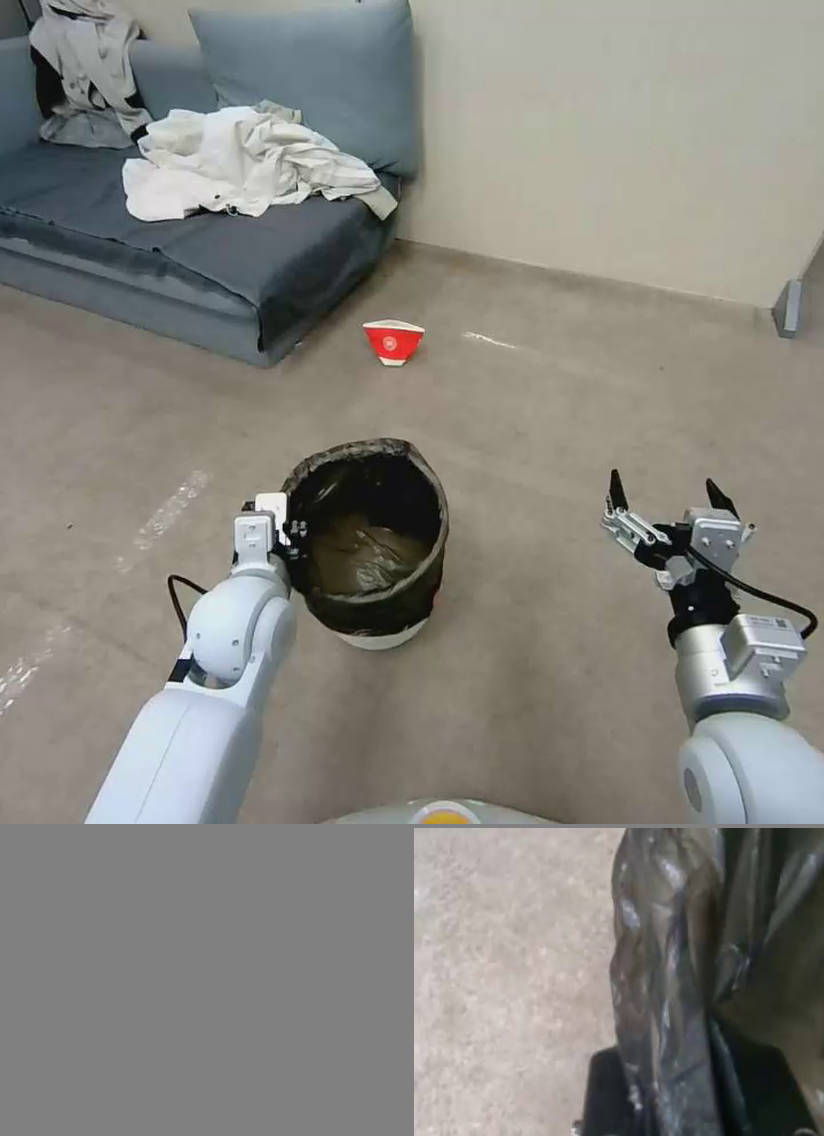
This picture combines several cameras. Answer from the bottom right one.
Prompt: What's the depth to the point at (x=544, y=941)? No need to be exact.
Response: around 0.39 m

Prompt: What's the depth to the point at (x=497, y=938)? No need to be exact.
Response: around 0.39 m

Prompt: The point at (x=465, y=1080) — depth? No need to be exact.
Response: around 0.33 m

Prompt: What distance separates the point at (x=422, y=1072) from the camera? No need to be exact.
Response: around 0.34 m

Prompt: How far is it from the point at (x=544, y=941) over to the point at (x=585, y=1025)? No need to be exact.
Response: around 0.07 m

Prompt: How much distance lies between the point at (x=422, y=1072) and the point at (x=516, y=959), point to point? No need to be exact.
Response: around 0.10 m

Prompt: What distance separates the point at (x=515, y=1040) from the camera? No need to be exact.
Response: around 0.35 m

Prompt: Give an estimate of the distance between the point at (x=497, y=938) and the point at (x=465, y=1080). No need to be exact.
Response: around 0.10 m

